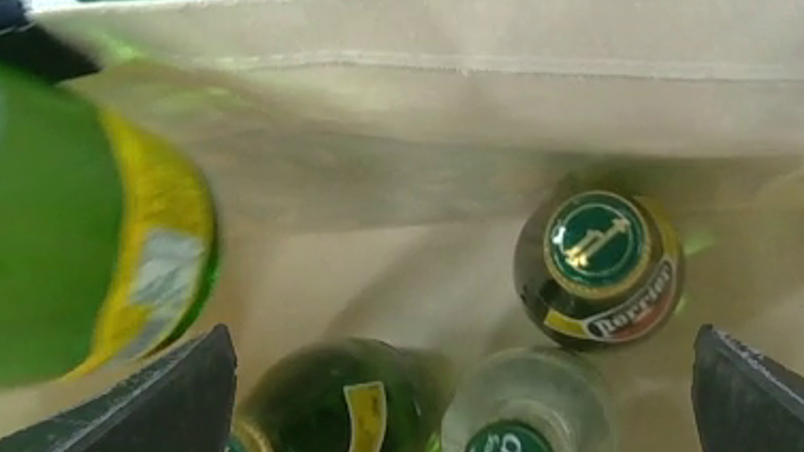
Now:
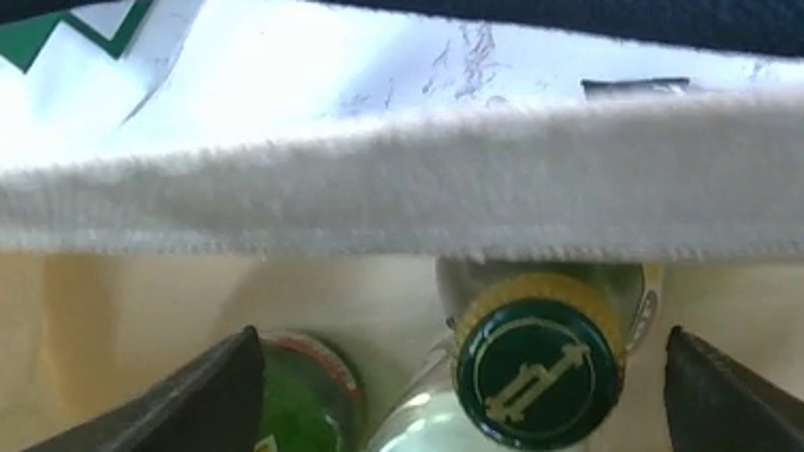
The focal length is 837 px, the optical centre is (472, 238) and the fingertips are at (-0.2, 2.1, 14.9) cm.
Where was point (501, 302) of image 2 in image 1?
[576, 199]
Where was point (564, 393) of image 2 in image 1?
[612, 249]
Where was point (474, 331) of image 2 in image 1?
[560, 213]
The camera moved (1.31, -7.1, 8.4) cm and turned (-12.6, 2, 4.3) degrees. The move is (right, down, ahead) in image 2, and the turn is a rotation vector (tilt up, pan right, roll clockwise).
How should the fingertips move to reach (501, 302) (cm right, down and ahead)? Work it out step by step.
Match in image 1: (576, 199)
Lens distortion: small
With the camera's turn undone = (576, 199) rotated by (12.6, -2, -4.3) degrees = (539, 3)
Disparity in y = 3 - 302 = -299 px
Pixels from centre = 3 - 238 = -235 px
Depth = (focal length × move down - pixels from centre × move ahead) / disparity = (837 × (-7.1) - (-235) × 8.4) / (-299) = (-5942.7 - (-1974)) / (-299) = -3968.7 / (-299) = 13.3 cm
Right of the camera = (x - centre x) × depth / focal length = (501 - 472) × 13.3 / 837 = 0.5 cm
Down from the camera = (y - centre y) × depth / focal length = (302 - 238) × 13.3 / 837 = 1.0 cm
From the fingertips = (right, down, depth) - fingertips = (0.5, 1.0, 13.3) - (-0.2, 2.1, 14.9) = (0.7, -1.1, -1.6) cm
Between the fingers? no
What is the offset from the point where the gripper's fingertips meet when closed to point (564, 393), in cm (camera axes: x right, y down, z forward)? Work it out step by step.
Match in image 1: (612, 249)
Lens distortion: small
With the camera's turn undone = (612, 249) rotated by (12.6, -2, -4.3) degrees = (578, 53)
Disparity in y = 53 - 393 = -340 px
Pixels from centre = 53 - 238 = -185 px
Depth = (focal length × move down - pixels from centre × move ahead) / disparity = (837 × (-7.1) - (-185) × 8.4) / (-340) = (-5942.7 - (-1554)) / (-340) = -4388.7 / (-340) = 12.9 cm
Right of the camera = (x - centre x) × depth / focal length = (564 - 472) × 12.9 / 837 = 1.4 cm
Down from the camera = (y - centre y) × depth / focal length = (393 - 238) × 12.9 / 837 = 2.4 cm
From the fingertips = (right, down, depth) - fingertips = (1.4, 2.4, 12.9) - (-0.2, 2.1, 14.9) = (1.6, 0.3, -2.0) cm
Between the fingers? maybe
